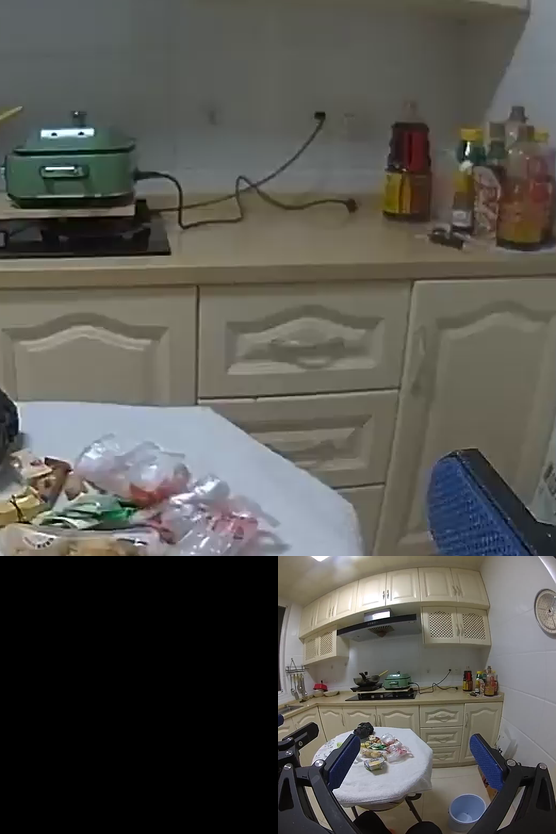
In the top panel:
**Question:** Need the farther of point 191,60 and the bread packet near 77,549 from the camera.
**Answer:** Point 191,60

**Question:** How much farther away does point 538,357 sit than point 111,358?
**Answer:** Roughly 22 cm

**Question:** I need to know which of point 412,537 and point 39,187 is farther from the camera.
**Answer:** Point 412,537

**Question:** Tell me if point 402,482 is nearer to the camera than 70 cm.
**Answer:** No

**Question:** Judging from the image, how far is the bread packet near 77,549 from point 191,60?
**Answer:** Roughly 143 cm

